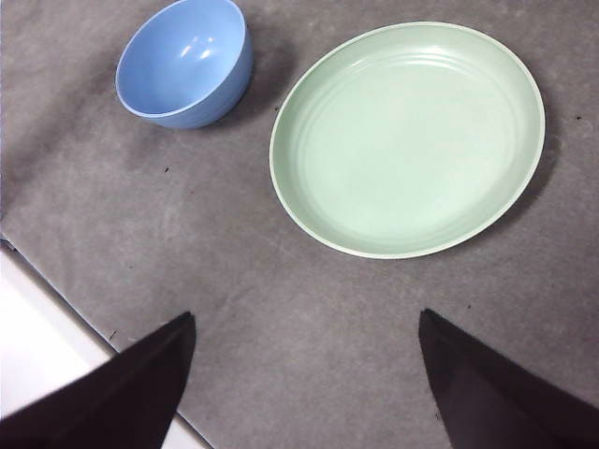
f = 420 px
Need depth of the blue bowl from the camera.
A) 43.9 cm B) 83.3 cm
A
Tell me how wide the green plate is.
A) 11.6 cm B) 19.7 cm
B
